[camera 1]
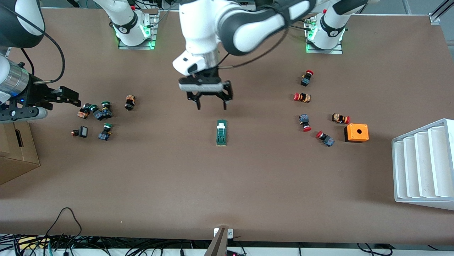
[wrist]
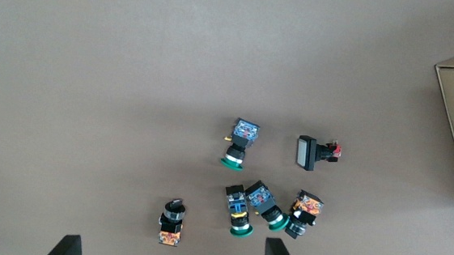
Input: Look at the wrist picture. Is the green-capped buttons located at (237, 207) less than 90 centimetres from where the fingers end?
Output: Yep
